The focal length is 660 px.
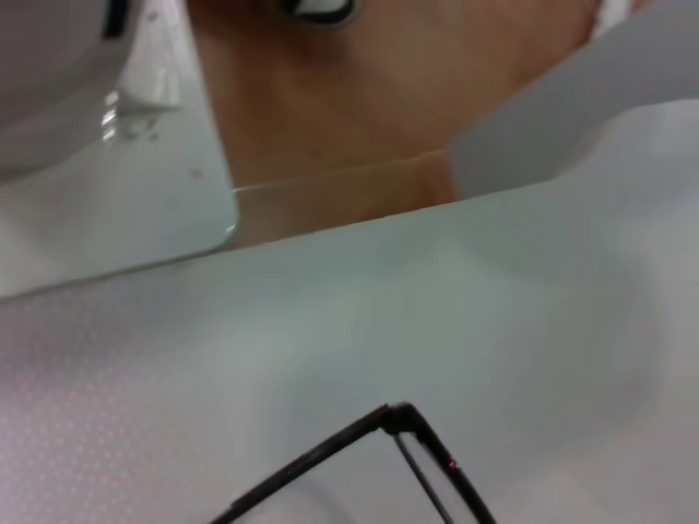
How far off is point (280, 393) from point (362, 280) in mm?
43

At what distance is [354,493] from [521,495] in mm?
61

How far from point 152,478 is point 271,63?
2.510 feet

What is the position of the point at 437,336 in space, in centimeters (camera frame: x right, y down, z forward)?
(2.6, 2.4, 21.4)

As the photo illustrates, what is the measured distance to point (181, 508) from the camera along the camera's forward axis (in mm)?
178

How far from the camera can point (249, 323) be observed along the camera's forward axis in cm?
19.0

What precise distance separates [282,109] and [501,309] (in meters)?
0.696

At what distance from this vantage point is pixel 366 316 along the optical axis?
0.205 metres

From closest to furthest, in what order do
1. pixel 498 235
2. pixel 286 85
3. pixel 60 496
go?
pixel 60 496 < pixel 498 235 < pixel 286 85

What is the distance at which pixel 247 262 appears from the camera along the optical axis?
0.628 feet

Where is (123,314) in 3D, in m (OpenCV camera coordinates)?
(-0.062, 0.014, 0.178)

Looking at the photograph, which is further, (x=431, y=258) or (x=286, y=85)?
(x=286, y=85)

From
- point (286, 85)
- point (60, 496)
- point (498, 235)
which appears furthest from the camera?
point (286, 85)

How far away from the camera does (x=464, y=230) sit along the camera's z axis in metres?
0.224

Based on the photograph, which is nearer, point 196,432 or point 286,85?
point 196,432

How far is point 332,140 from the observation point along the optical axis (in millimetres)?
901

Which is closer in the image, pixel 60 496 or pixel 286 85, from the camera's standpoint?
pixel 60 496

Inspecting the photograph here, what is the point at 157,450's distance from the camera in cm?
17.7

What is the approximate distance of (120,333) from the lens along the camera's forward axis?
0.177 metres

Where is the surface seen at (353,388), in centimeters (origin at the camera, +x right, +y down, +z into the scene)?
(-0.1, 3.8, 20.0)

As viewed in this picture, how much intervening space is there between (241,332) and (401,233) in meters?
0.061

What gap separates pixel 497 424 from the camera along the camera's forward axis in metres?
0.221

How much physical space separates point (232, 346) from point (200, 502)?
0.042 metres
